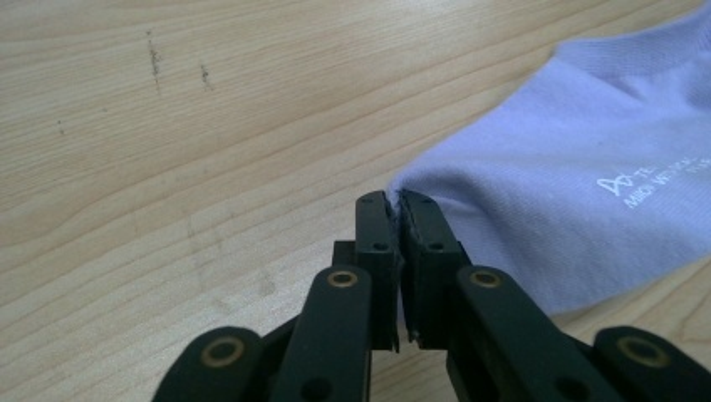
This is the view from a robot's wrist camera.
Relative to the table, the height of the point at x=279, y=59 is 0 cm.
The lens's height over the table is 13 cm.
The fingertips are 2 cm off the table.
